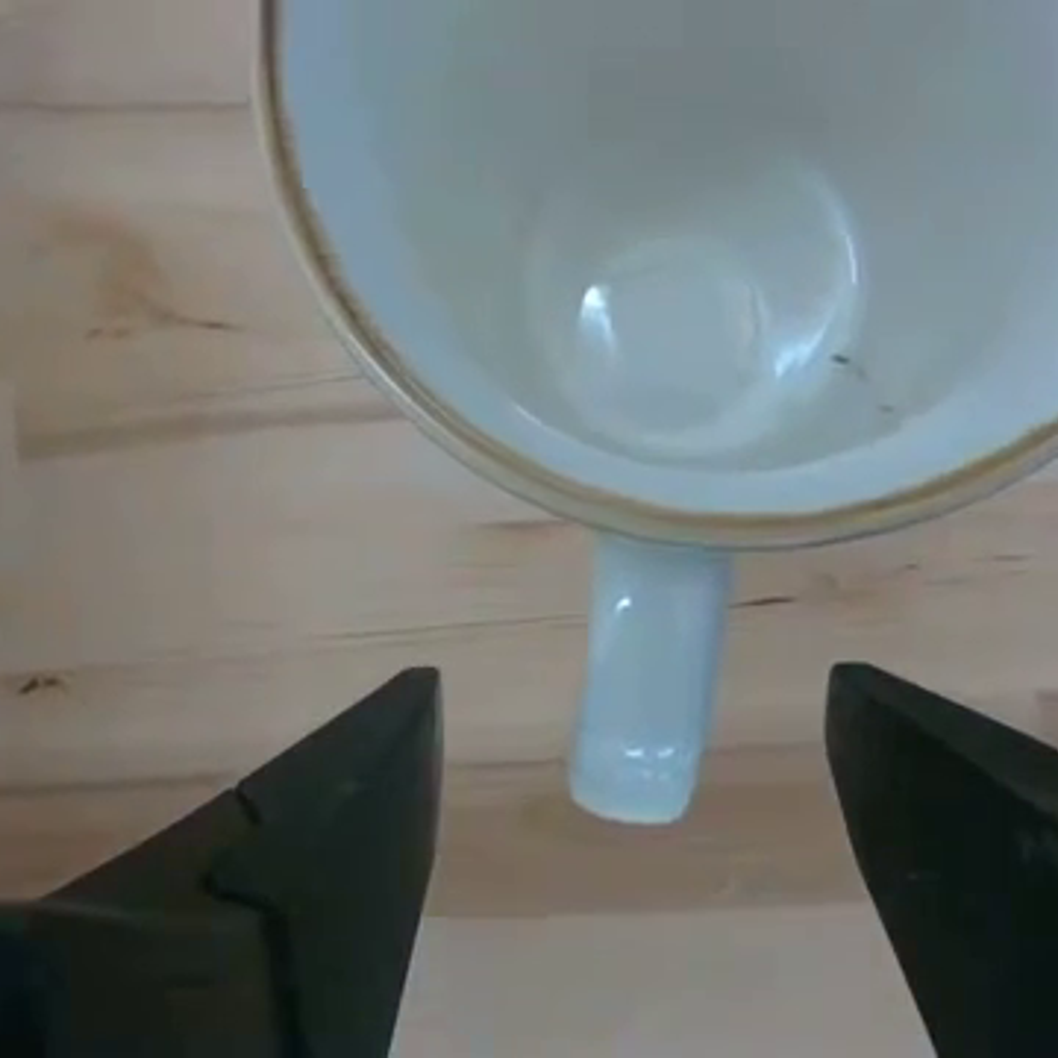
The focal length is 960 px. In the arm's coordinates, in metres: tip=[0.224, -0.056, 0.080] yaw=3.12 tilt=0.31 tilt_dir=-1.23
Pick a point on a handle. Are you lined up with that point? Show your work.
Handle: at (650, 692)
Where the gripper would land: (635, 696)
Gap right in the image ≈ 0.002 m
Gap up in the image ≈ 0.002 m
Image right, in the arm's axes = (cos(yaw), sin(yaw)) = (cos(3.12), sin(3.12)) = (-1.000, 0.022)
Image up, in the arm's axes = (-sin(yaw), cos(yaw)) = (-0.022, -1.000)
Move = gap right × image right + gap up × image up = 0.002 × (-1.000, 0.022) + 0.002 × (-0.022, -1.000) = (-0.002, -0.002) m
New position = tip + move = (0.224, -0.056) + (-0.002, -0.002) = (0.222, -0.058) m
Distance to move = √((-0.002)² + (-0.002)²) = 0.003 m
Lined up (within 0.02 m)? 0.003 < 0.02, so yes
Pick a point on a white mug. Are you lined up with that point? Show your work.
White mug: at (780, 265)
Where the gripper would land: (635, 696)
Gap right in the image ≈ 0.028 m
Gap up in the image ≈ 0.069 m
Image right, in the arm's axes = (cos(yaw), sin(yaw)) = (cos(3.12), sin(3.12)) = (-1.000, 0.022)
Image up, in the arm's axes = (-sin(yaw), cos(yaw)) = (-0.022, -1.000)
Move = gap right × image right + gap up × image up = 0.028 × (-1.000, 0.022) + 0.069 × (-0.022, -1.000) = (-0.030, -0.068) m
New position = tip + move = (0.224, -0.056) + (-0.030, -0.068) = (0.194, -0.124) m
Distance to move = √((-0.030)² + (-0.068)²) = 0.074 m
Lined up (within 0.02 m)? 0.074 ≥ 0.02, so no
